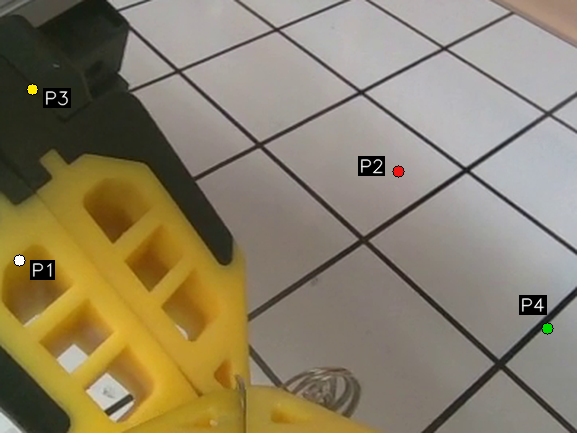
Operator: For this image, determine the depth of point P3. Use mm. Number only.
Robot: 96
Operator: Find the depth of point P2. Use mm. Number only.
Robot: 395
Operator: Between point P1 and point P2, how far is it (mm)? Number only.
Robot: 327
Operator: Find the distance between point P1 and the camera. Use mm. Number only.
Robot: 92
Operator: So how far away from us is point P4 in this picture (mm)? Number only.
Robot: 330
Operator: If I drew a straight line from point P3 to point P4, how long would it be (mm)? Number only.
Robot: 311
